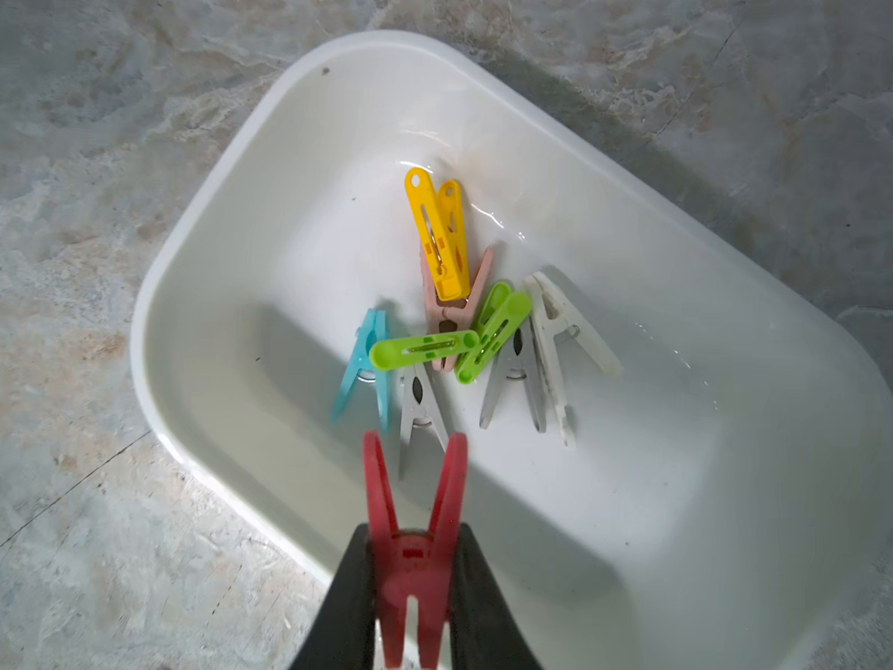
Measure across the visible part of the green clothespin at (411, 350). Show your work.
Actual size ≈ 5.1 cm
Opposite edges: (369, 359), (479, 336)
Size in the image = √((479 - 369)² + (359 - 336)²) = 112 px
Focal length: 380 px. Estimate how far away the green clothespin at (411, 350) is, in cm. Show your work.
Depth = focal length × actual size / size in the image = 380 × 5.1 / 112 = 17.3 cm
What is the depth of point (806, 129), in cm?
18.8
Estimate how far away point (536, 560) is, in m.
0.184
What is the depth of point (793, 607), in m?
0.124
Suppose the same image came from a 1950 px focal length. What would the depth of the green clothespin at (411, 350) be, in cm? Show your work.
Depth = focal length × actual size / size in the image = 1950 × 5.1 / 112 = 88.8 cm
